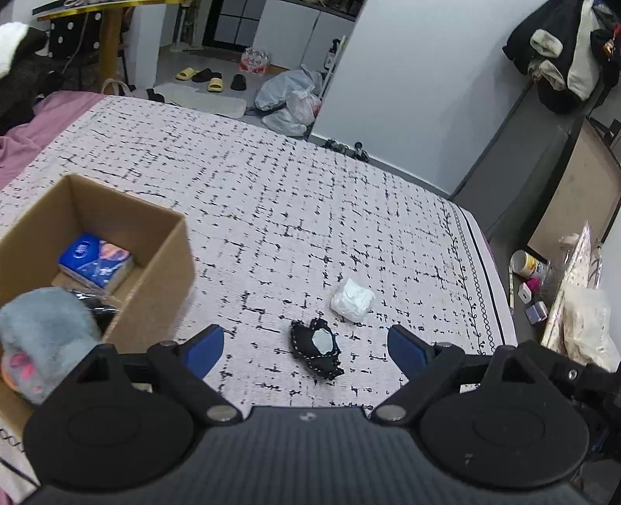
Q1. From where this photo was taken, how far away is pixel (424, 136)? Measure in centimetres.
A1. 135.7

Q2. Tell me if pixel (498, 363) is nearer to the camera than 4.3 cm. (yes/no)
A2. no

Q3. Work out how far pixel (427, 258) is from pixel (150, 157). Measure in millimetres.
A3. 487

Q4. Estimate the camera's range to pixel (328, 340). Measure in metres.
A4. 0.283

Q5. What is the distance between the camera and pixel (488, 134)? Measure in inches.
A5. 49.1

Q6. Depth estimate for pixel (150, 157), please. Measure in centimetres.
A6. 40.1

